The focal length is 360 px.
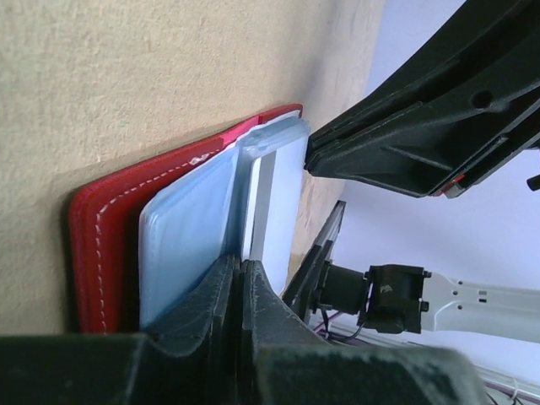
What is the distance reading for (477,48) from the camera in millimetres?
176

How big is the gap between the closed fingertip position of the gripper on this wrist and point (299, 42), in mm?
118

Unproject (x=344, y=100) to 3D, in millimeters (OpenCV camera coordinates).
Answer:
(85, -116, 416)

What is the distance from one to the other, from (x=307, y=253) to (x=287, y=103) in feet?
0.91

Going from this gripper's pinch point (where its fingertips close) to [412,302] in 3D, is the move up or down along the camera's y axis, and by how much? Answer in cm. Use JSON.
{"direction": "down", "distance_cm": 10.1}

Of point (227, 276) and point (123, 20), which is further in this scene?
point (227, 276)

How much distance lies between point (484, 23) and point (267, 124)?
114 millimetres

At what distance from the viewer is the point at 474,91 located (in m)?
0.17

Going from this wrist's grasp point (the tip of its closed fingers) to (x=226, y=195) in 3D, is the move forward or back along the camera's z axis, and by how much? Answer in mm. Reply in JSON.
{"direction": "back", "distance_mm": 23}

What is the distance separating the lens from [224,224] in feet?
0.42

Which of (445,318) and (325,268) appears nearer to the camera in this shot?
(445,318)

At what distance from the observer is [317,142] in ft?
0.58

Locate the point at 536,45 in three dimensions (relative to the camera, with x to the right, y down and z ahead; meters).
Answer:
(0.115, -0.067, 0.159)

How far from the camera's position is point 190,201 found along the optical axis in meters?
0.09

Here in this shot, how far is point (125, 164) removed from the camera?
0.08 meters

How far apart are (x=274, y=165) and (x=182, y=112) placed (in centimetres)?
5.8

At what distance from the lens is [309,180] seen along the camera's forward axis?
315 millimetres

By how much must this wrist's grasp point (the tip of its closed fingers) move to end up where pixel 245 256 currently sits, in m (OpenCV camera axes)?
(0.003, -0.004, -0.004)

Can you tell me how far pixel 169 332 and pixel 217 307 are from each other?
19mm

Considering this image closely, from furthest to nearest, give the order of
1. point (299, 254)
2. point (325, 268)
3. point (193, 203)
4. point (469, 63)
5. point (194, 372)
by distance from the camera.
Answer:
point (325, 268)
point (299, 254)
point (469, 63)
point (193, 203)
point (194, 372)

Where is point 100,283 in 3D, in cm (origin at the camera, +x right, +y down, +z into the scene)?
(-3.4, 1.6, 7.1)

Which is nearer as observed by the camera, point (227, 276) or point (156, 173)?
point (156, 173)

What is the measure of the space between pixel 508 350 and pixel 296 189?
808 mm

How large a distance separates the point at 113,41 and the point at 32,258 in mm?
43

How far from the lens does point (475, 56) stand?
17.9 centimetres

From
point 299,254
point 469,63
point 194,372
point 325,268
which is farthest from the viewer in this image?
point 325,268

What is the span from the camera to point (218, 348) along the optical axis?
78 mm
